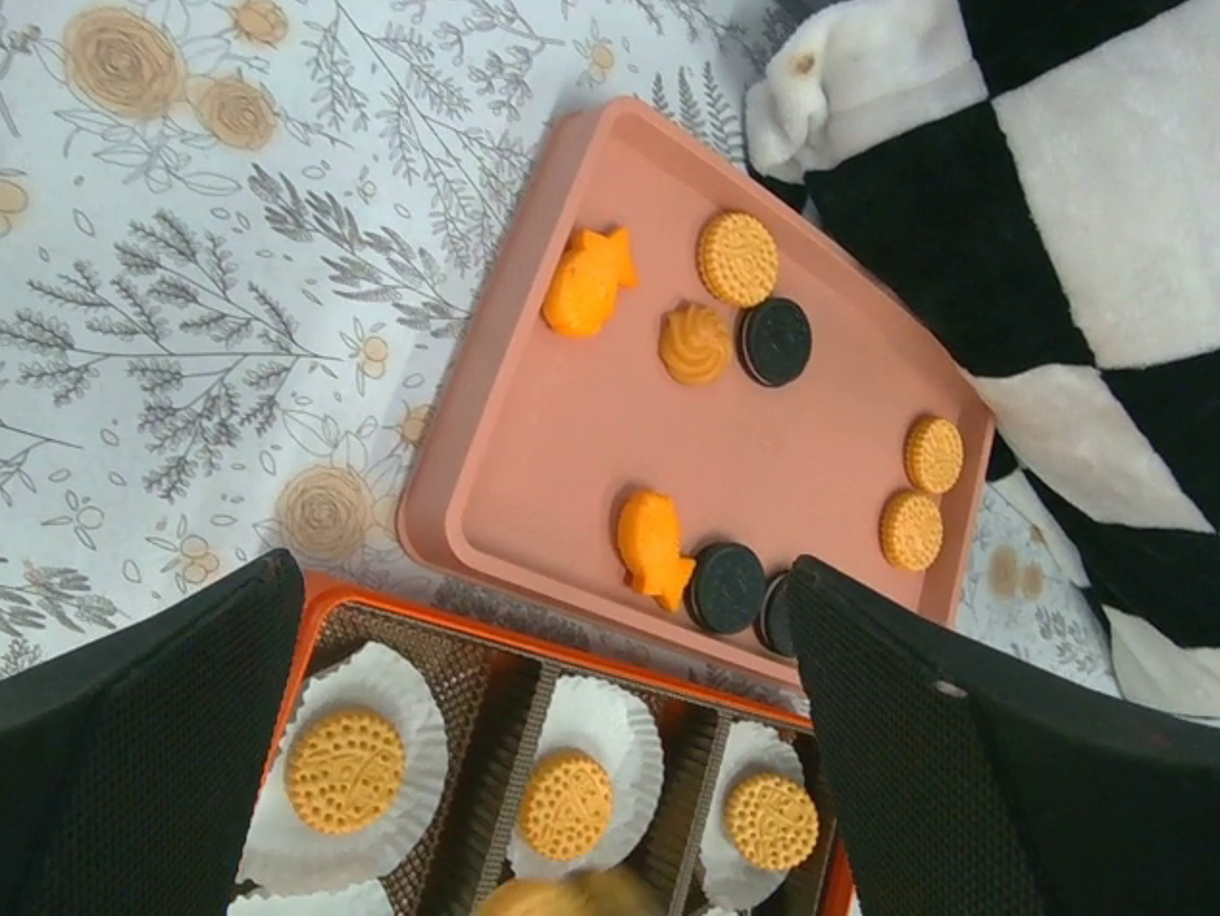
If the robot picked up the orange cookie @ [347, 761], would it need to carry it left or right to reach the black cookie @ [772, 330]?
A) left B) right
Answer: B) right
Vertically in the image, from the orange cookie @ [347, 761] to the black cookie @ [772, 330]: up or down?
A) down B) up
Answer: B) up
Keeping the black cookie @ [772, 330] where it is, which way must the pink tray @ [568, 424] be moved to reach it, right or left?
A) right B) left
Answer: A) right
In the wrist camera image, which vertical direction is the orange cookie @ [347, 761] from the pink tray @ [568, 424]? Pick down or up.
A) up B) down
Answer: B) down
Is the orange cookie @ [347, 761] more than 2.5 cm wide from edge to edge?
A) No B) Yes
Answer: B) Yes
